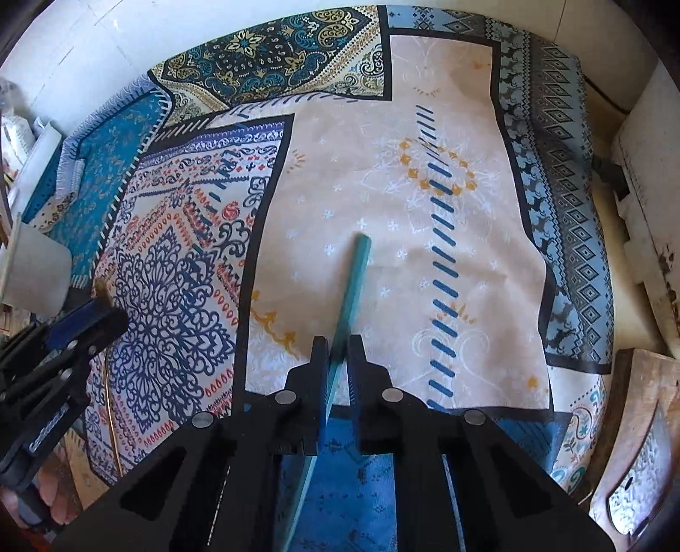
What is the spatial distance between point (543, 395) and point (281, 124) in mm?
240

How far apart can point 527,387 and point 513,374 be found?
0.037ft

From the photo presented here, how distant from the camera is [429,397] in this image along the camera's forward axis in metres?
0.114

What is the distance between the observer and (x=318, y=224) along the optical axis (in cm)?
14.4

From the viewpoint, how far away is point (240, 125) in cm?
17.9

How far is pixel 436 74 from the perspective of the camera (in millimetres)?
165

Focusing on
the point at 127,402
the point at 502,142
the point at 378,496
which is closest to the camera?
the point at 378,496

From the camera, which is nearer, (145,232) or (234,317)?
(234,317)

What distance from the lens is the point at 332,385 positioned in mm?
120

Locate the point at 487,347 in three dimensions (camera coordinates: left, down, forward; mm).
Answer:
(-75, 36, 116)

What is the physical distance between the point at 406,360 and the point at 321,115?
0.169 meters

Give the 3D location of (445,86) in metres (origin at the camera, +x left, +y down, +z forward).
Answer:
(-0.090, -0.161, 0.169)

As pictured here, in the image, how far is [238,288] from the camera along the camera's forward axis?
139 mm

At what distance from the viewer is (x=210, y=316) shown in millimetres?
138

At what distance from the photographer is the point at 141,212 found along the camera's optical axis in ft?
0.566

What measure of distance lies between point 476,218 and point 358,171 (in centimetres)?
7.5

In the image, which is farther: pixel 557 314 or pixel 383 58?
pixel 383 58

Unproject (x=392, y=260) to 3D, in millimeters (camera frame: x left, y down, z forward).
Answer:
(-27, -8, 135)

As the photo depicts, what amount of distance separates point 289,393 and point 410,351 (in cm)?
6.6

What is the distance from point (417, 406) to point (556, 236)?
0.148 meters

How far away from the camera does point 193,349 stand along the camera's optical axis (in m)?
0.133

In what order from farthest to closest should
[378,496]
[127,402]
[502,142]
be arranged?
[502,142]
[127,402]
[378,496]

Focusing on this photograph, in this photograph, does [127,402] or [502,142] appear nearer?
[127,402]
